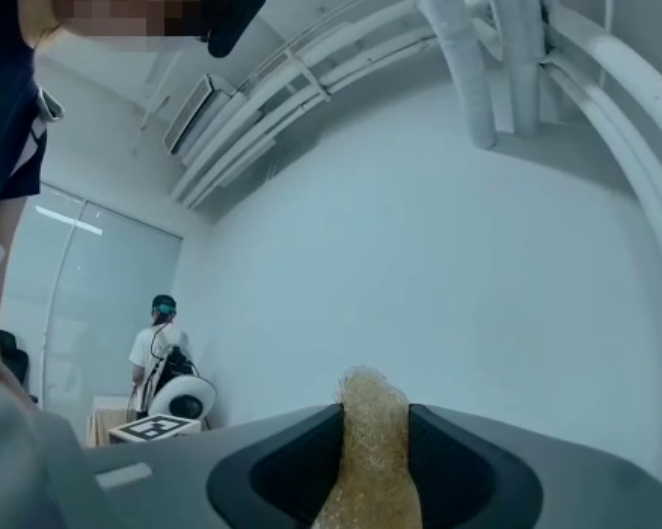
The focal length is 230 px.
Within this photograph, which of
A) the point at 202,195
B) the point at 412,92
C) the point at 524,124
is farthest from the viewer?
the point at 202,195

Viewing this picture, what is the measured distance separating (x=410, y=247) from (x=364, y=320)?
369 millimetres

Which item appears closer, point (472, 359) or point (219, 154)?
point (472, 359)

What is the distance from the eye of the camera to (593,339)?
1.226 ft

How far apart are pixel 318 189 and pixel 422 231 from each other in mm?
824

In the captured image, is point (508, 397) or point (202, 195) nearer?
point (508, 397)

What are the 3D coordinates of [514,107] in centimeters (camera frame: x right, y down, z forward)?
(68.9, -67.2, 64.7)

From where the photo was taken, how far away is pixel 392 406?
99mm

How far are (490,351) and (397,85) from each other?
1.80 m

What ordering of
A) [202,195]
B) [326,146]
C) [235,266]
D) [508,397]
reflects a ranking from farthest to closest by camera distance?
[202,195]
[235,266]
[326,146]
[508,397]

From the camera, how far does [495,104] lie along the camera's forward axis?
33.81 inches

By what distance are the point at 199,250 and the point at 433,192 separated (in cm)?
255.1

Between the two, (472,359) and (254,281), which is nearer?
(472,359)

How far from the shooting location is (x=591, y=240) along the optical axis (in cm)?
45.5

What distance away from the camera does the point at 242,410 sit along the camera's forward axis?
1.33 m

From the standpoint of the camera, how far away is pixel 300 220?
1.50 meters

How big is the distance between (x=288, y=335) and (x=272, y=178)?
4.673 feet

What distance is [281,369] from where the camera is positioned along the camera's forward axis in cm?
118.8

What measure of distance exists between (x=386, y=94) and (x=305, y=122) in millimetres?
887

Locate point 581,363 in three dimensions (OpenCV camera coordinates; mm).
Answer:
(728, 279, 377)

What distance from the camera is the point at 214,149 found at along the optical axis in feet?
6.13

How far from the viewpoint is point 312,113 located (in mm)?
2046

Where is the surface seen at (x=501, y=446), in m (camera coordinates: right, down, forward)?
(0.053, 0.059, 0.046)
